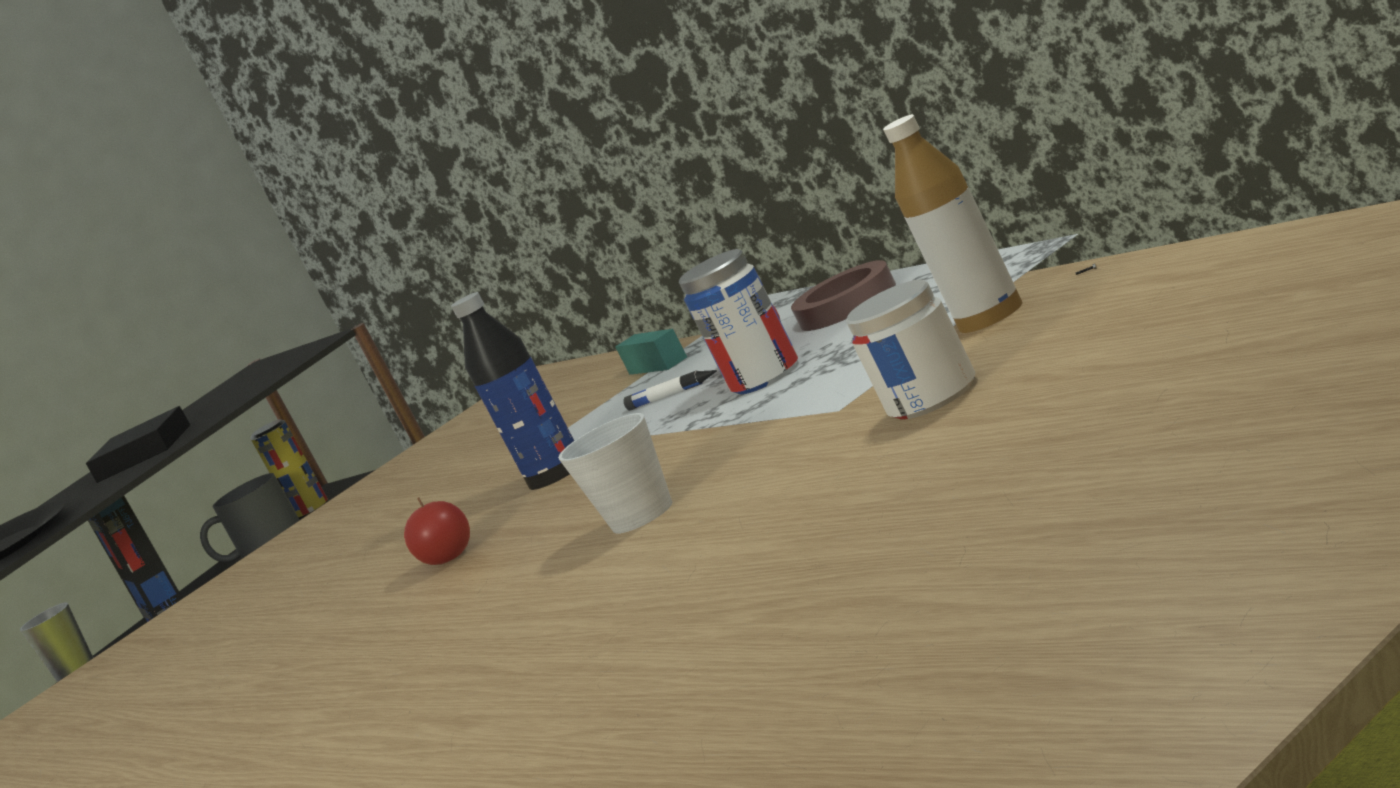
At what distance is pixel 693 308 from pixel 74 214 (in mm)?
3743

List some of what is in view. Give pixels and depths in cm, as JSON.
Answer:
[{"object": "block", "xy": [651, 351], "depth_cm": 278.6}, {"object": "jar", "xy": [910, 350], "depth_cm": 213.4}]

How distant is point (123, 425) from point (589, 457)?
153.23 inches

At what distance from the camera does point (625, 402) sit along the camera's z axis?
8.777 ft

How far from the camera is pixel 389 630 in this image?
232.4 centimetres

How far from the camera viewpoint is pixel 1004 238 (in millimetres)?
5202

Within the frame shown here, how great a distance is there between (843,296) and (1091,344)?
520mm

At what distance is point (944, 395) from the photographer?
2.15 m

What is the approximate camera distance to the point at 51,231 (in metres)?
5.88

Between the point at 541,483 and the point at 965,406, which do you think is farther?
the point at 541,483

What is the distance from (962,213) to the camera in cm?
230.0

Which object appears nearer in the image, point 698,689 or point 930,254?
point 698,689

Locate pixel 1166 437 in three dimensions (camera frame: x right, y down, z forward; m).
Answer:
(0.332, 0.031, 1.816)

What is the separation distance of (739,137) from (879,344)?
3.36 metres

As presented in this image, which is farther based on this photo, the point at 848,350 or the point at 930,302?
the point at 848,350

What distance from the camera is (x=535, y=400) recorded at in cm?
253.5

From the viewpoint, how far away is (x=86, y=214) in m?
5.96

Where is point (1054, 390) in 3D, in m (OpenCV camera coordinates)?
(0.284, -0.003, 2.046)
